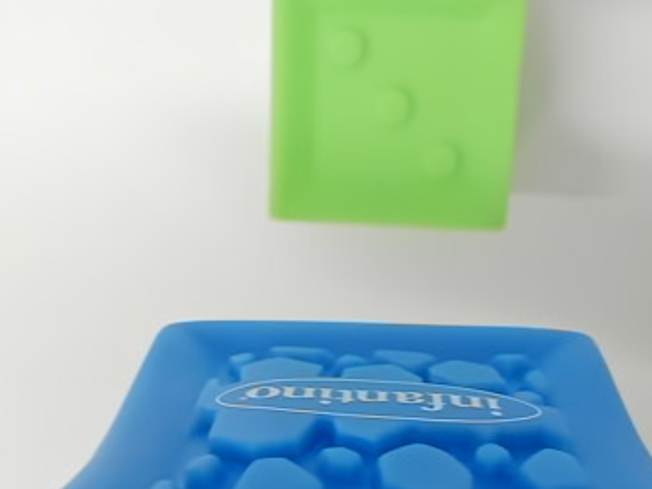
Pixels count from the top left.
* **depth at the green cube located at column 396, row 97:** 8.1 inches
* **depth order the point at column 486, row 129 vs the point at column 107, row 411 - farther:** the point at column 107, row 411
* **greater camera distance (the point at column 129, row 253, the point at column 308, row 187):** the point at column 129, row 253
